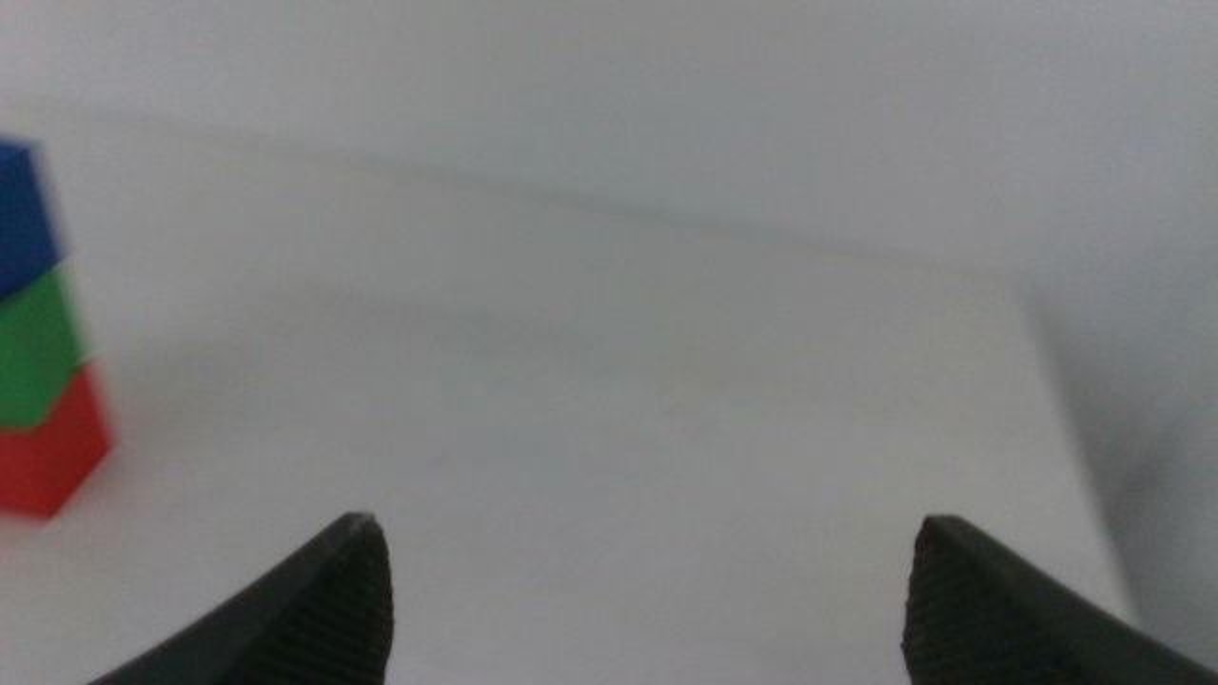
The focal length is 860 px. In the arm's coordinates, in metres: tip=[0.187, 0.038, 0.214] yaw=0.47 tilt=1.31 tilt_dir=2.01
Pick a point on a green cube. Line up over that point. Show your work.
Green cube: at (40, 345)
Spot straight below the gripper: below the picture
Gap right in the picture ≈ -0.225 m
Gap up in the picture ≈ 0.206 m
Picture right, in the arm's axes = (cos(yaw), sin(yaw)) = (cos(0.47), sin(0.47)) = (0.892, 0.453)
Picture up, in the arm's axes = (-sin(yaw), cos(yaw)) = (-0.453, 0.892)
Move = gap right · picture right + gap up · picture up = -0.225 · (0.892, 0.453) + 0.206 · (-0.453, 0.892) = (-0.294, 0.082) m
Target = tip + move = (0.187, 0.038) + (-0.294, 0.082) = (-0.107, 0.120) m
Length of the move = √((-0.294)² + 0.082²) = 0.305 m
Already lined up (within 0.02 m)? 0.305 ≥ 0.02, so no
